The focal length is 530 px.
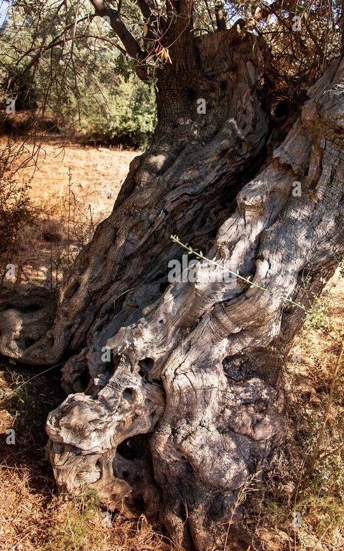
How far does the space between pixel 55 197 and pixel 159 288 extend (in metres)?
4.29

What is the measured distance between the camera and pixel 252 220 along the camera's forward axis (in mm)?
3100

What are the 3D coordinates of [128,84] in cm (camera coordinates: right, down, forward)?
(-89, -393, 1123)

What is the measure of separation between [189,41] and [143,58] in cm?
34

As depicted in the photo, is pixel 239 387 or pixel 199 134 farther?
pixel 199 134

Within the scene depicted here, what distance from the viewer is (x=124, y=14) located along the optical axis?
4522mm

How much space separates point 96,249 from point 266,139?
4.69 feet

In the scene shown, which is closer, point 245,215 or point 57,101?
point 245,215

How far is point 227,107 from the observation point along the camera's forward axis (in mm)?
3775

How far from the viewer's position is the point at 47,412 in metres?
3.64

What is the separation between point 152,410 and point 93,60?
3112 millimetres

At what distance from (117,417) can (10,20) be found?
491cm

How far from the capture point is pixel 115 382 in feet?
9.93

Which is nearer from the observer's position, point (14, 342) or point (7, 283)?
point (14, 342)

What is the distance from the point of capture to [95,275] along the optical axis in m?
3.87

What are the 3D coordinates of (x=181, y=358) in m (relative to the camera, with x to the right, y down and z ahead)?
(0.06, 0.47, 3.01)

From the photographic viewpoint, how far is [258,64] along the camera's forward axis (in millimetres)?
3639

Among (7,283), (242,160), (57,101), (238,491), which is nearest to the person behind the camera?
(238,491)

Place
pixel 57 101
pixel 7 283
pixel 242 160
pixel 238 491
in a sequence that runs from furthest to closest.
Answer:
pixel 7 283
pixel 57 101
pixel 242 160
pixel 238 491

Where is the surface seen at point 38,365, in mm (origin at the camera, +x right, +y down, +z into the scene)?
(-1002, 683, 4026)

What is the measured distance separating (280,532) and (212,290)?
1.39 metres

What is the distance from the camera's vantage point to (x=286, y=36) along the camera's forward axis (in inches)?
153

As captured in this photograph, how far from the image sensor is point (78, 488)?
301 cm
